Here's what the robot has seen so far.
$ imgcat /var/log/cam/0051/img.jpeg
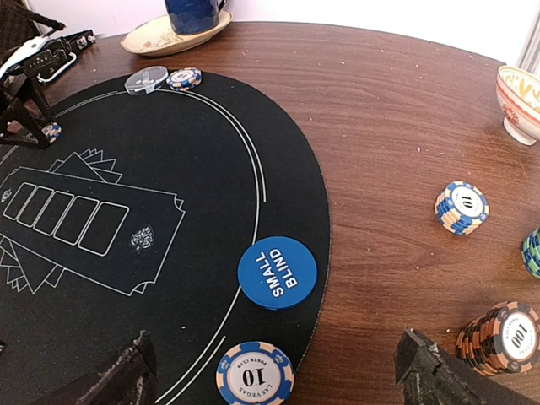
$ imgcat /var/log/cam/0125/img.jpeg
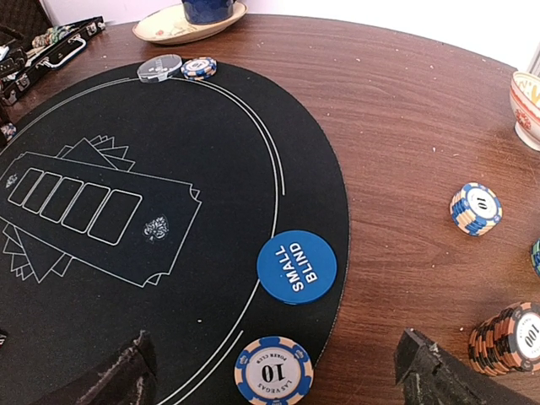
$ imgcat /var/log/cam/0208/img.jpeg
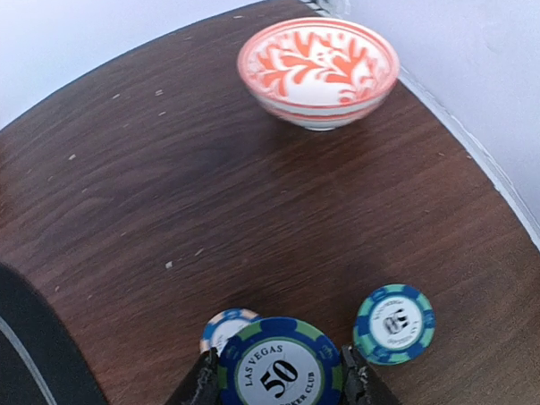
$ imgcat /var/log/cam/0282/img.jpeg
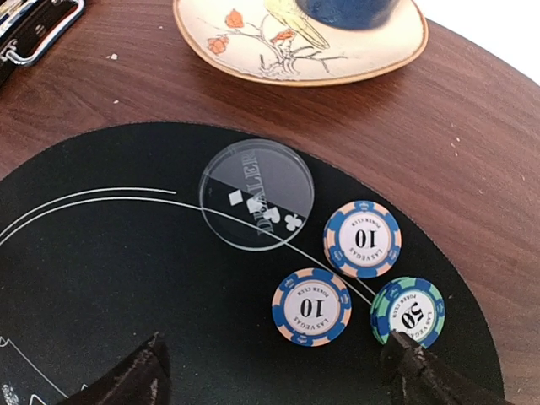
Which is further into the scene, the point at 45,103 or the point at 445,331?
The point at 45,103.
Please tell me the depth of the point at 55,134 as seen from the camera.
~6.7 inches.
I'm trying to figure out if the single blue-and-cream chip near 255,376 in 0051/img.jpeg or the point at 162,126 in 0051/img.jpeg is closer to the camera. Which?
The single blue-and-cream chip near 255,376 in 0051/img.jpeg.
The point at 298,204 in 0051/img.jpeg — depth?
~8.1 inches.
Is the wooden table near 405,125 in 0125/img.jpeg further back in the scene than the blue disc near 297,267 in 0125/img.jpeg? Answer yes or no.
Yes.
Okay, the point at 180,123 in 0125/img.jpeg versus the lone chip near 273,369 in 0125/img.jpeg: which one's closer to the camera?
The lone chip near 273,369 in 0125/img.jpeg.
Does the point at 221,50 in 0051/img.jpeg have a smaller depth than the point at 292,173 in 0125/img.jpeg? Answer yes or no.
No.
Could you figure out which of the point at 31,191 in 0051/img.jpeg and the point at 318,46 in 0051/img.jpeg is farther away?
The point at 318,46 in 0051/img.jpeg.
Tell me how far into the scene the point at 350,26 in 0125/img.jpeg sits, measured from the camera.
~16.3 inches.
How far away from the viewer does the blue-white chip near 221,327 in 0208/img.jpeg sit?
~6.3 inches.
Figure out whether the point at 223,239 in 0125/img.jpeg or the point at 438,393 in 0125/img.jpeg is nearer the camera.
The point at 438,393 in 0125/img.jpeg.
